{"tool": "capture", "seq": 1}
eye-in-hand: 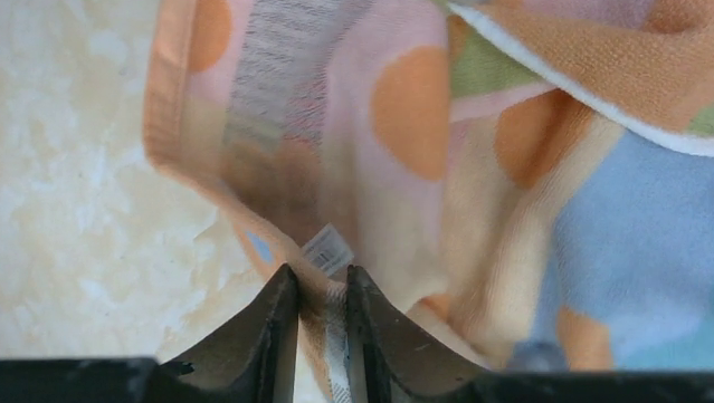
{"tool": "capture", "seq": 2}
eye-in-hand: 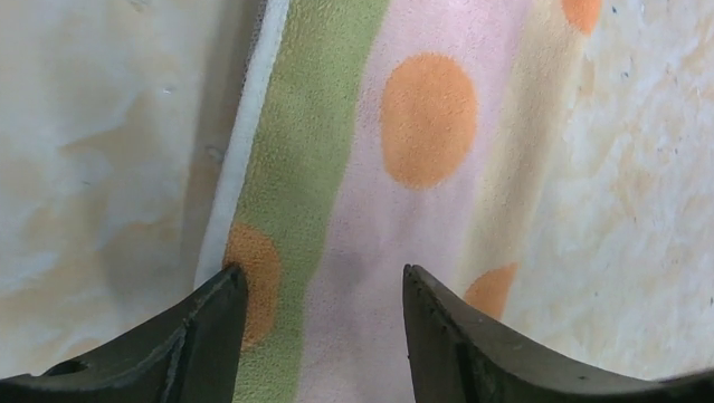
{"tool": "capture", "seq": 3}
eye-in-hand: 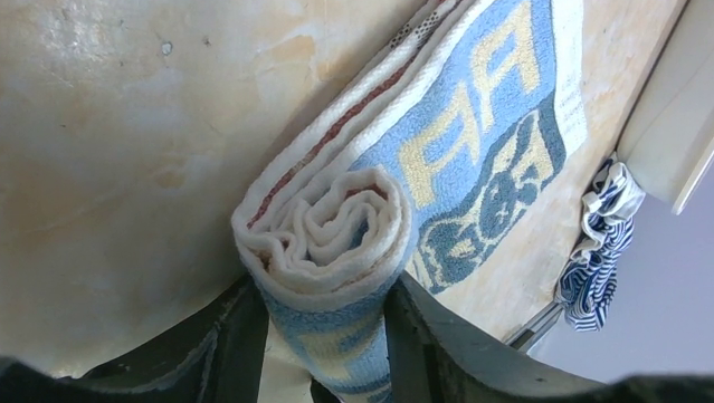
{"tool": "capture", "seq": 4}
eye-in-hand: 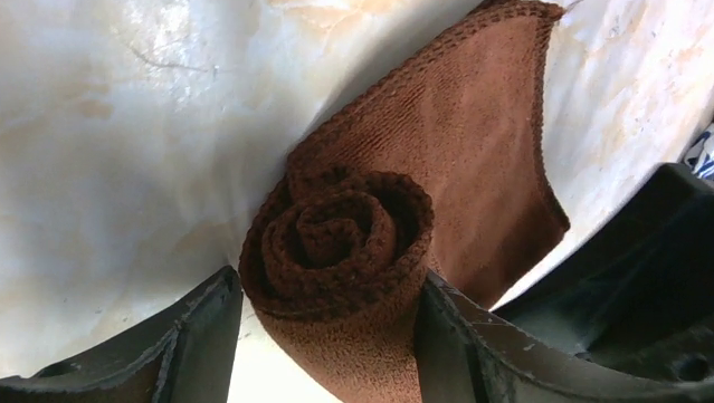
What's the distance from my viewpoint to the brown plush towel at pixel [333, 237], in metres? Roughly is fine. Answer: 0.13
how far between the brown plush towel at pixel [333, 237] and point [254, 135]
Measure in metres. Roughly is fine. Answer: 0.04
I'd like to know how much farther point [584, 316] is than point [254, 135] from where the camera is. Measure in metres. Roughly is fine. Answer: 0.07
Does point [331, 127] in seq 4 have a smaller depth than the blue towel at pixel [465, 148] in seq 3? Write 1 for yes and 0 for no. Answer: 1
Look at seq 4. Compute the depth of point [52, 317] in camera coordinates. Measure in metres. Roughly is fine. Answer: 0.11
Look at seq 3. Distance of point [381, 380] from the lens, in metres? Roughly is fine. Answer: 0.16
